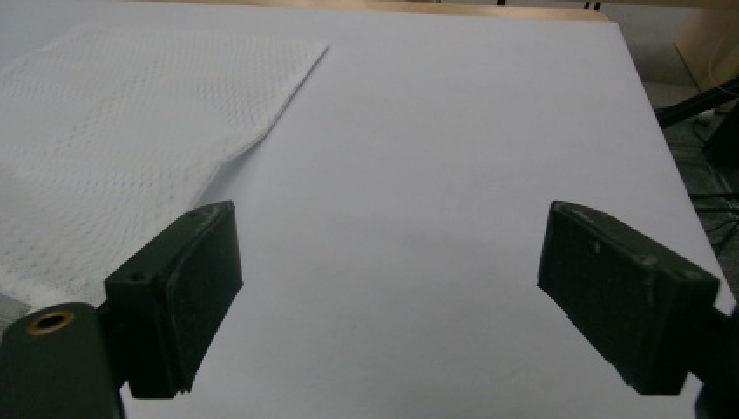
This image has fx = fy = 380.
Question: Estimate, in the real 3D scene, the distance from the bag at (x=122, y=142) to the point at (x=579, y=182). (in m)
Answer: About 0.298 m

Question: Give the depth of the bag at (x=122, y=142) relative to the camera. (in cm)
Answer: About 26.7 cm

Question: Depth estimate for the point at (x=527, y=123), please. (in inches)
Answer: About 9.7 in

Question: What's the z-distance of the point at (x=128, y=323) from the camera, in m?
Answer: About 0.064 m

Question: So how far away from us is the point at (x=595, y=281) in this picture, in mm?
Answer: About 80 mm

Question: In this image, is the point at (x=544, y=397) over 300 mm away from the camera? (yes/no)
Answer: No

